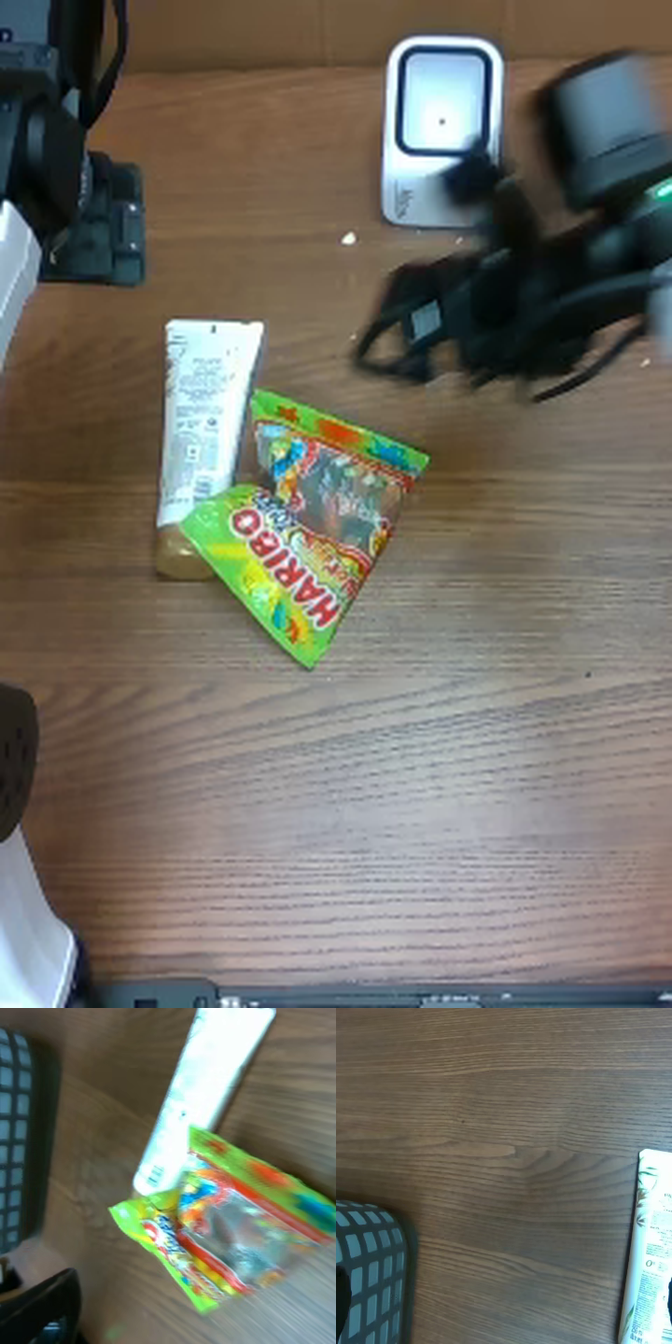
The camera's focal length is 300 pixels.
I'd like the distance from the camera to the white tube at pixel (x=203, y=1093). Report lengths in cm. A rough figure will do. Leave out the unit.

26

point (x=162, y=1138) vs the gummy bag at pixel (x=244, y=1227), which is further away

point (x=162, y=1138)

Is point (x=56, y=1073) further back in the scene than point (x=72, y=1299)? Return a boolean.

True

